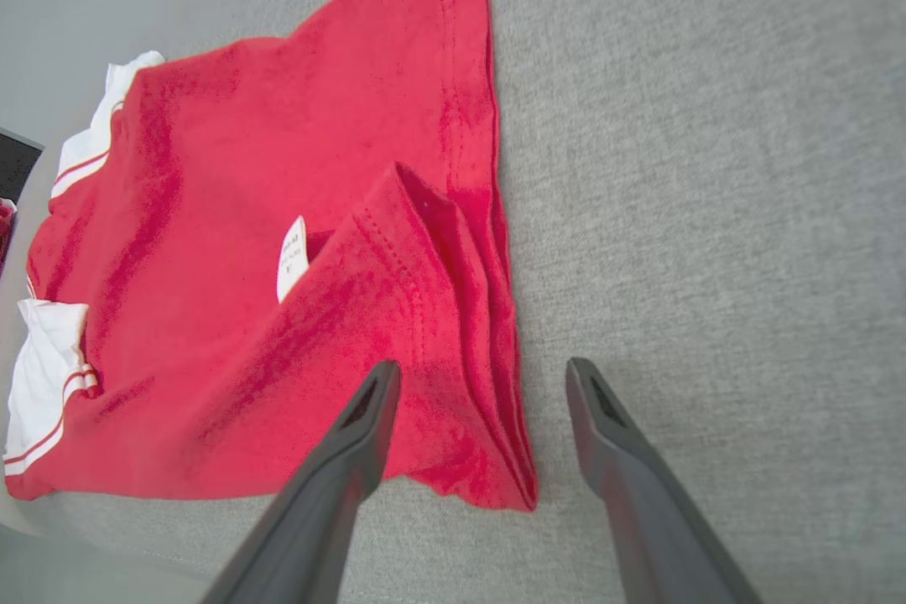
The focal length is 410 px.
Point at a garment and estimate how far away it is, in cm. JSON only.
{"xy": [288, 160], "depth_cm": 17.5}
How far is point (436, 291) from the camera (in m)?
0.121
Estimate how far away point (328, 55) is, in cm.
17.1
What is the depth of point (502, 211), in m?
0.126
